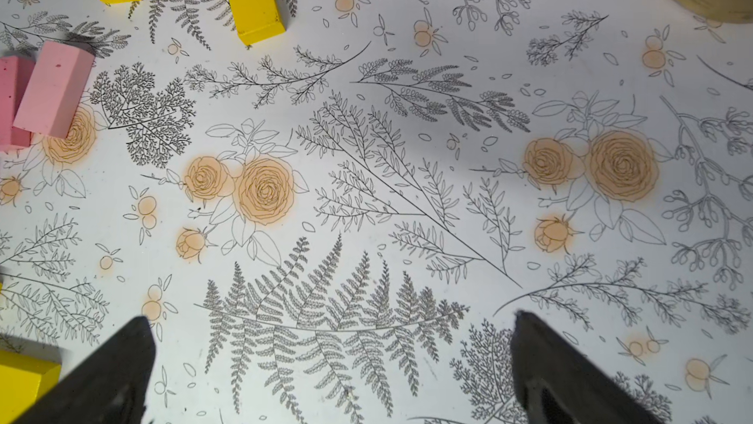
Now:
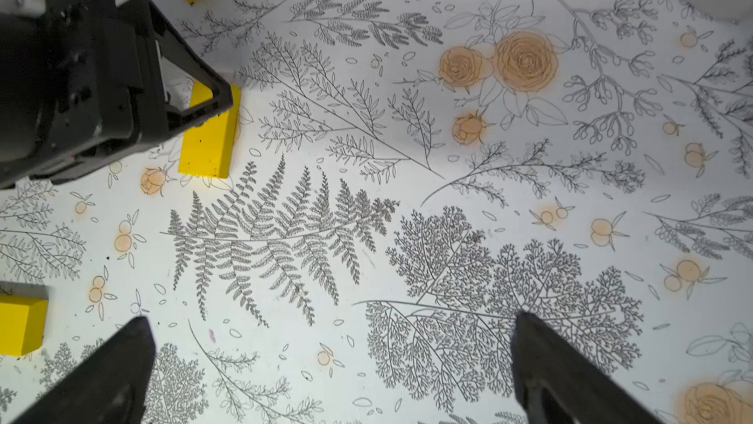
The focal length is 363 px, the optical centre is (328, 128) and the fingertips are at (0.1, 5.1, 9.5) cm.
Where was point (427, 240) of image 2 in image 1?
[498, 356]
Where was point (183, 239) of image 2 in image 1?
[219, 316]
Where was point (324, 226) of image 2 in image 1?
[382, 323]
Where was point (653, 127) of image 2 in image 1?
out of view
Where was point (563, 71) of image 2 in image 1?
[664, 183]
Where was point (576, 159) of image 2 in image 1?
[673, 286]
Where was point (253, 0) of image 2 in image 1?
[318, 53]
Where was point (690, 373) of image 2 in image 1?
out of view
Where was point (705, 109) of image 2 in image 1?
out of view
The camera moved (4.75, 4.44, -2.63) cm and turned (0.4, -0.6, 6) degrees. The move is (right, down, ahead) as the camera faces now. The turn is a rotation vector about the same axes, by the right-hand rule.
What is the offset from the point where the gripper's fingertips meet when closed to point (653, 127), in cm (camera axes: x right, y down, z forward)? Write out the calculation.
Same point in image 1: out of view, so can't triangulate
Depth ≈ 22.1 cm
Right of the camera = (x − centre x) × depth / focal length = (653 − 328) × 22.1 / 363 = 19.8 cm
Down from the camera = (y − centre y) × depth / focal length = (127 − 128) × 22.1 / 363 = -0.1 cm
Offset = (right, down, depth) − fingertips = (19.8, -0.1, 22.1) − (0.1, 5.1, 9.5) = (19.7, -5.2, 12.6) cm
Would closing now pinch that exact spot? no
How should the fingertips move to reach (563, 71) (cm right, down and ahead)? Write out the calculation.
Same point in image 1: (664, 183)
Lens distortion: small
Without the rotation = (664, 183) rotated by (-0.4, 0.6, -6) degrees = (675, 150)
Shift in x = 675 − 563 = 112 px
Pixels from centre = 675 − 328 = 347 px
Depth = (focal length × move right − pixels from centre × move ahead) / shift = (363 × 4.75 − 347 × (-2.63)) / 112 = (1724.25 − (-912.61)) / 112 = 2636.86 / 112 = 23.5 cm
Right of the camera ≈ 15.2 cm
Down from the camera ≈ -3.4 cm
Offset = (right, down, depth) − fingertips = (15.2, -3.4, 23.5) − (0.1, 5.1, 9.5) = (15.1, -8.5, 14.0) cm
Would closing now pinch that exact spot? no
